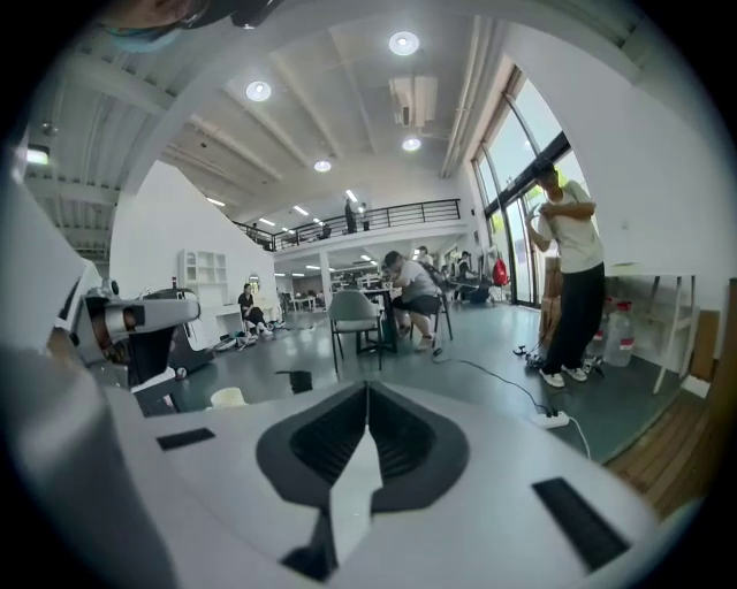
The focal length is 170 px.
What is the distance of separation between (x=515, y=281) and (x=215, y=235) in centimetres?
684.9

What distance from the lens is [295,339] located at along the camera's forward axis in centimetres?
290.3

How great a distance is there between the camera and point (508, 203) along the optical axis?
10.113 ft

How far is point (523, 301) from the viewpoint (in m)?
3.152

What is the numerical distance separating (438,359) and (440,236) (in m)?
5.367

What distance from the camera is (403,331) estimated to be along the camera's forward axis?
7.666 ft

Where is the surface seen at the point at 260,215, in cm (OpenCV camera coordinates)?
(-519.3, -383.4, 686.6)

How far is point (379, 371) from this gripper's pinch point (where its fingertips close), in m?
1.599

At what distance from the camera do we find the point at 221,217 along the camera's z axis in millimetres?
3044

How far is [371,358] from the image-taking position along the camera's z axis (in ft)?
6.139

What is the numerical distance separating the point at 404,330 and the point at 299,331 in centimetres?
229.3

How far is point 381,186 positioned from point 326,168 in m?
2.193

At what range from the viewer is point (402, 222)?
6.037 metres

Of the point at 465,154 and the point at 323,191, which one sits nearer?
the point at 465,154

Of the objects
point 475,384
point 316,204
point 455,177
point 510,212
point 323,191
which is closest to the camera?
point 475,384

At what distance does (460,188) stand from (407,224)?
92.99 inches

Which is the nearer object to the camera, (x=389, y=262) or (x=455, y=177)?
(x=389, y=262)

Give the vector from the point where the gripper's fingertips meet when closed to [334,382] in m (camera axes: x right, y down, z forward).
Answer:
(-0.324, 0.699, 1.321)

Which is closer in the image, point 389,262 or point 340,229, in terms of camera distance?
point 389,262

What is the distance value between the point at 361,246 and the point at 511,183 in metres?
5.004

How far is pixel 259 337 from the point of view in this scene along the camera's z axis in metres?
3.209

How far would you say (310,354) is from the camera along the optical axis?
214.9cm

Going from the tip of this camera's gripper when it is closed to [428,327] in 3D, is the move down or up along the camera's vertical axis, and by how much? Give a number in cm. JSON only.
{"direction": "down", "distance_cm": 26.6}

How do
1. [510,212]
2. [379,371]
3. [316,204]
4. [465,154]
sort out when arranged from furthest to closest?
[316,204] → [465,154] → [510,212] → [379,371]

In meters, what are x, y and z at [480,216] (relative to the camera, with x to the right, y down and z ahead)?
(3.220, -2.398, 4.387)

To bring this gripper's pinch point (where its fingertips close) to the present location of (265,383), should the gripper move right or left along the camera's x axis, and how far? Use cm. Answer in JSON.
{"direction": "left", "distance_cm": 101.9}

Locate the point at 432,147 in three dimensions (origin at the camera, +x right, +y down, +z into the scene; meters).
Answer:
(2.160, -5.374, 4.892)
